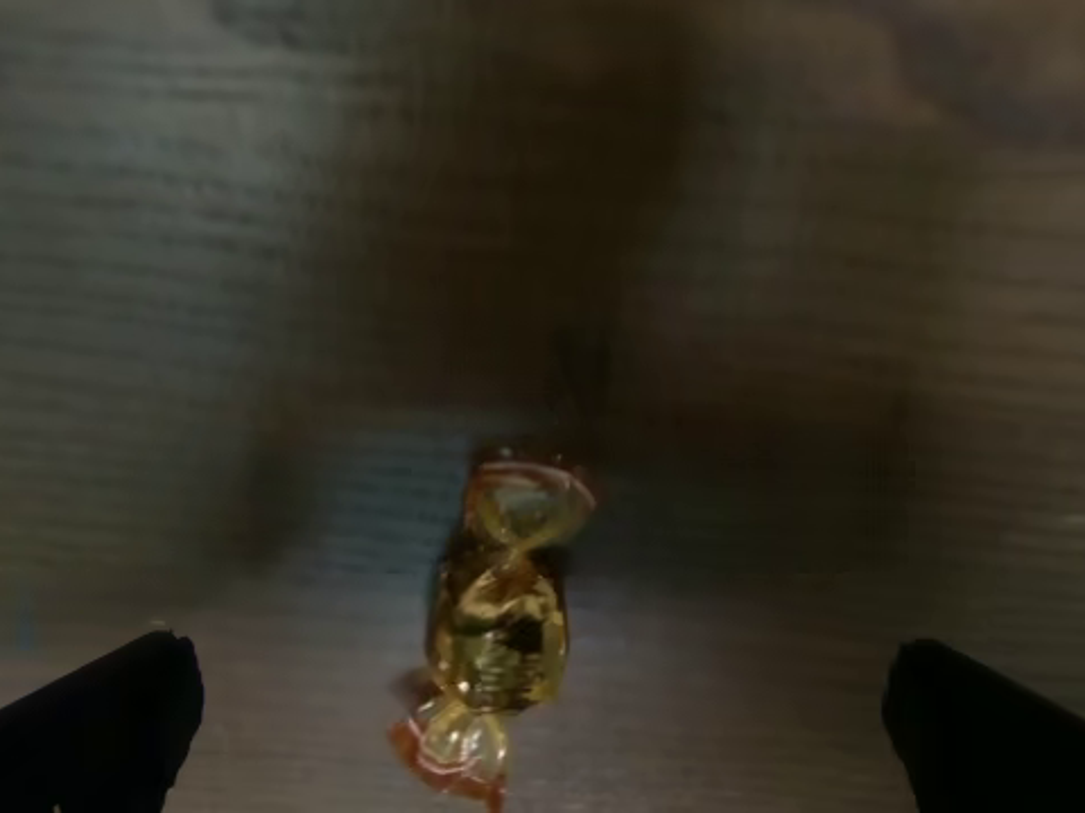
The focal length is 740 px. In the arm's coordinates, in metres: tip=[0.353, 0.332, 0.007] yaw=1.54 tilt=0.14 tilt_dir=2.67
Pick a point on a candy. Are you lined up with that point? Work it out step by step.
Candy: pixel (493, 622)
Spot straight below the gripper: (550, 616)
Error right in the picture ≈ -0.008 m
Error up in the picture ≈ 0.000 m
Picture right, in the arm's axes = (cos(yaw), sin(yaw)) = (cos(1.54), sin(1.54)) = (0.031, 1.000)
Picture up, in the arm's axes = (-sin(yaw), cos(yaw)) = (-1.000, 0.031)
Move = error right × picture right + error up × picture up = -0.008 × (0.031, 1.000) + 0.000 × (-1.000, 0.031) = (0.000, -0.008) m
Target = tip + move = (0.353, 0.332) + (0.000, -0.008) = (0.353, 0.324) m
Length of the move = √(0.000² + (-0.008)²) = 0.008 m
Lined up (within 0.02 m)? 0.008 < 0.02, so yes
